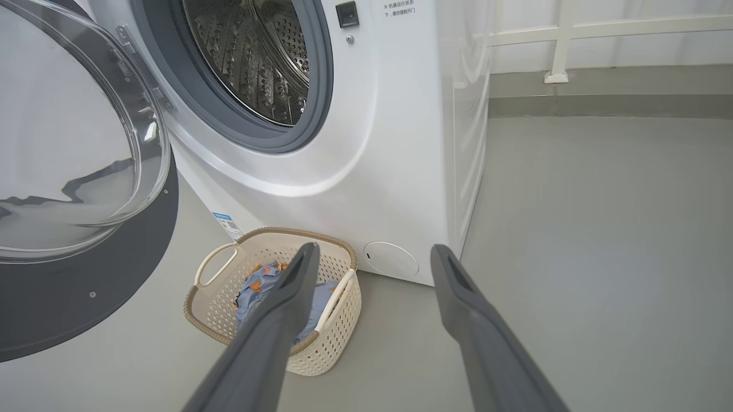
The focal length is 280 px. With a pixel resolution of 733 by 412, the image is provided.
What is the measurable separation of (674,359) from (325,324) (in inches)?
18.08

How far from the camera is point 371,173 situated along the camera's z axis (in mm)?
380

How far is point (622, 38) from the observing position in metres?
0.848

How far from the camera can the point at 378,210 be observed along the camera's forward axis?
1.384ft

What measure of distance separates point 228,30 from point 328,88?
309mm

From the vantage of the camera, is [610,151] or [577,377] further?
[610,151]

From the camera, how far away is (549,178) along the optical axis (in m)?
0.671

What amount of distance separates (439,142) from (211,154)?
436mm

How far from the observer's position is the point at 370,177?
0.385 metres

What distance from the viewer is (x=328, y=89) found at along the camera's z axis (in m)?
0.345

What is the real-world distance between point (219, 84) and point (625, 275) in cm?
76.4

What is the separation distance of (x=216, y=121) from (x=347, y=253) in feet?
1.021

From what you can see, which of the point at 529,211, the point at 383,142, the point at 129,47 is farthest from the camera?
the point at 529,211

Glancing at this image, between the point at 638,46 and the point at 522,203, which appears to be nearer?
the point at 522,203

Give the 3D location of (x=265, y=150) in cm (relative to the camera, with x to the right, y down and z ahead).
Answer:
(-16.9, -9.1, 46.5)

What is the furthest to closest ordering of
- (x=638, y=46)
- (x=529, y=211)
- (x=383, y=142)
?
(x=638, y=46)
(x=529, y=211)
(x=383, y=142)

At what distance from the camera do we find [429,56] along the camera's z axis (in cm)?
25.8

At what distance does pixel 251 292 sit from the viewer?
47.3 centimetres

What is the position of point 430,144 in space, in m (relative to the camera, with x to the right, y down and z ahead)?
(0.070, -0.068, 0.314)

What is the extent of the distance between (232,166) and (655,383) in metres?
0.713

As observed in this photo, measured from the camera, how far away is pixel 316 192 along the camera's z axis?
45.6cm

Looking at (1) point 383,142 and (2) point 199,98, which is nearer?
(1) point 383,142

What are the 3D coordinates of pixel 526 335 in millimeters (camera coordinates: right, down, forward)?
(238, 195, 416)
